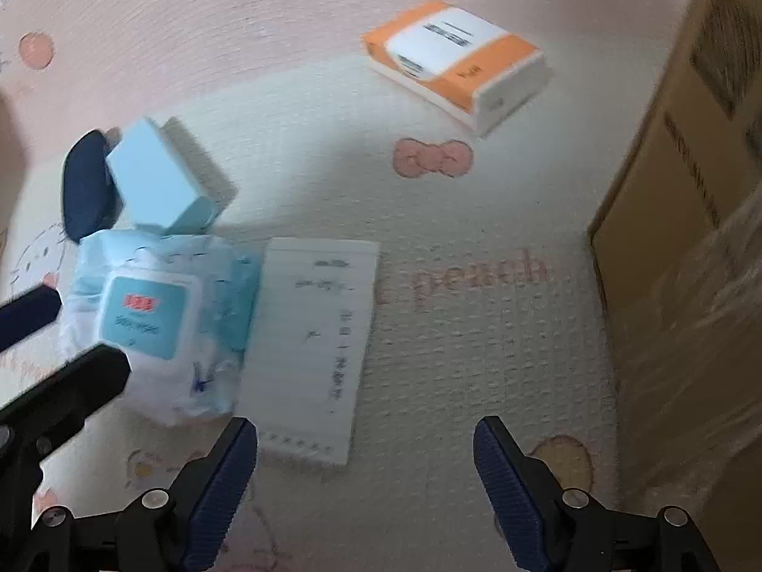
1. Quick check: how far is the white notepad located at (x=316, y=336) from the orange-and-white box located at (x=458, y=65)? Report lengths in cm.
20.2 centimetres.
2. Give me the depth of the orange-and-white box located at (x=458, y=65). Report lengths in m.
0.209 metres.
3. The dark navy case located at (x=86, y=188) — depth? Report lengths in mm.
282 millimetres.
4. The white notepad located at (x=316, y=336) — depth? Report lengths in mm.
214 millimetres.
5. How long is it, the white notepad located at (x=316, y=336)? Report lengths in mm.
132 millimetres.
